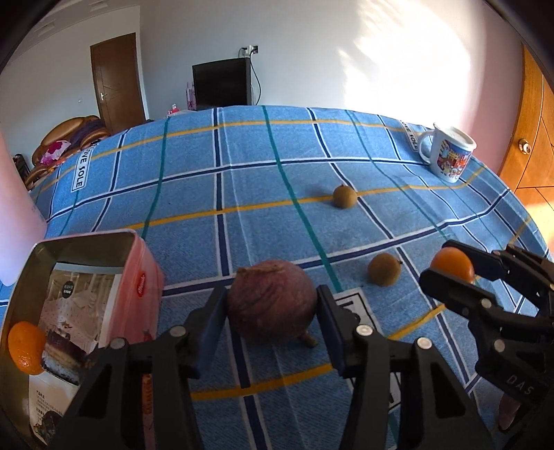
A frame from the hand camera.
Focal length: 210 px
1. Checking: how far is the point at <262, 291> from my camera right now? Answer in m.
Roughly 0.094 m from the viewpoint.
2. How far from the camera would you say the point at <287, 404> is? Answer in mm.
The depth is 91 mm.
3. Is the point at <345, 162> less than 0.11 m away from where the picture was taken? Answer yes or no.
No
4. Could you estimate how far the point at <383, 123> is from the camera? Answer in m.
Looks like 0.327 m.
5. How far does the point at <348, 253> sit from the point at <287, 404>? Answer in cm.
Roughly 12.6 cm in a straight line.
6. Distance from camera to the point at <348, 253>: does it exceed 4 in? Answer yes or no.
Yes
